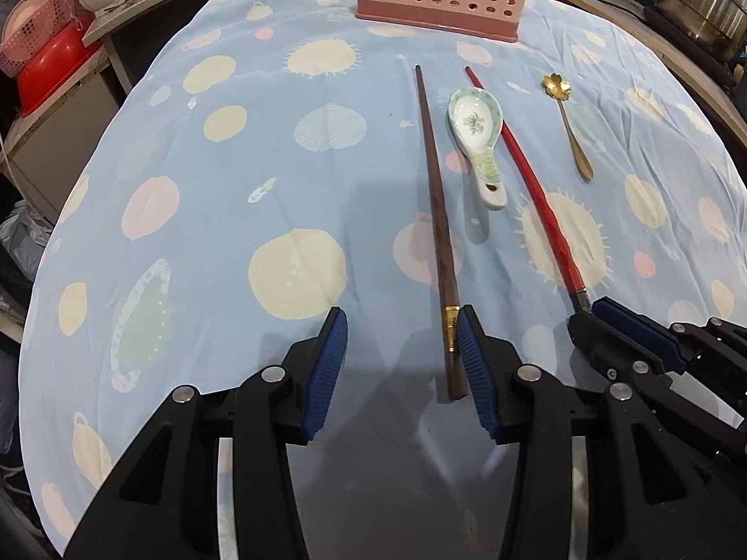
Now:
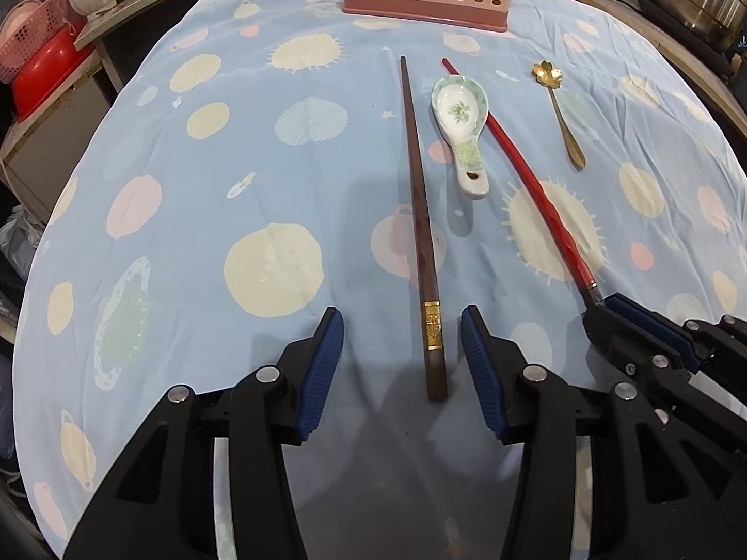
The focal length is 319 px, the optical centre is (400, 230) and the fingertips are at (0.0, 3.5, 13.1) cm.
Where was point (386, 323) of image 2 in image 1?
[409, 326]
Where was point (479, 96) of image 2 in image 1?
[494, 108]
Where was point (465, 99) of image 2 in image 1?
[480, 110]
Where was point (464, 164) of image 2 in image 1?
[483, 176]
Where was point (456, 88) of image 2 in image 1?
[472, 100]
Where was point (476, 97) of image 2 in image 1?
[490, 109]
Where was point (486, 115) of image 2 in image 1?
[500, 126]
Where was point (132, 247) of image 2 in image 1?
[150, 249]
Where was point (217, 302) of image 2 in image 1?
[241, 305]
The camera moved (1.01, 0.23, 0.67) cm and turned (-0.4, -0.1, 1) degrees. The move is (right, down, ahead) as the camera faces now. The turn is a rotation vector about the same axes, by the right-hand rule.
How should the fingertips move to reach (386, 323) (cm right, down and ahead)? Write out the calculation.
Match in image 1: (409, 326)
Lens distortion: small
With the camera's turn undone = (409, 326) rotated by (0.4, 0.1, -1) degrees = (411, 323)
Shift in x = 411 - 386 = 25 px
Pixels from centre = 411 - 400 = 11 px
Depth = (focal length · move right - pixels from centre · move ahead) / shift = (319 · 1.01 - 11 · 0.67) / 25 = (322.19 - 7.37) / 25 = 314.82 / 25 = 12.6 cm
Right of the camera = (x - centre x) · depth / focal length = (386 - 400) · 12.6 / 319 = -0.6 cm
Down from the camera = (y - centre y) · depth / focal length = (323 - 230) · 12.6 / 319 = 3.7 cm
From the fingertips = (right, down, depth) - fingertips = (-0.6, 3.7, 12.6) - (0.0, 3.5, 13.1) = (-0.6, 0.2, -0.5) cm
Between the fingers? yes
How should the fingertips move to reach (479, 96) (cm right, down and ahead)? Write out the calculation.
Match in image 1: (494, 108)
Lens distortion: small
With the camera's turn undone = (494, 108) rotated by (0.4, 0.1, -1) degrees = (493, 104)
Shift in x = 493 - 479 = 14 px
Pixels from centre = 493 - 400 = 93 px
Depth = (focal length · move right - pixels from centre · move ahead) / shift = (319 · 1.01 - 93 · 0.67) / 14 = (322.19 - 62.31) / 14 = 259.88 / 14 = 18.6 cm
Right of the camera ≈ 5.1 cm
Down from the camera ≈ -8.5 cm
From the fingertips = (right, down, depth) - fingertips = (5.1, -8.5, 18.6) - (0.0, 3.5, 13.1) = (5.1, -12.0, 5.5) cm
Between the fingers? no
